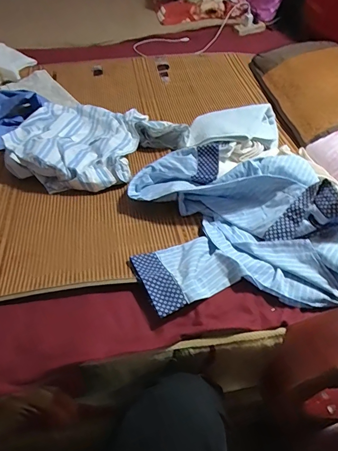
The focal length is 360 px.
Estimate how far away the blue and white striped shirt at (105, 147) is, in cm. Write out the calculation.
Endpoints: (2, 136), (185, 143)
Actual size ≈ 43.9 cm
Apparent size = √((185 - 2)² + (143 - 136)²) = 183 px
Depth = focal length × actual size / apparent size = 360 × 43.9 / 183 = 86.4 cm
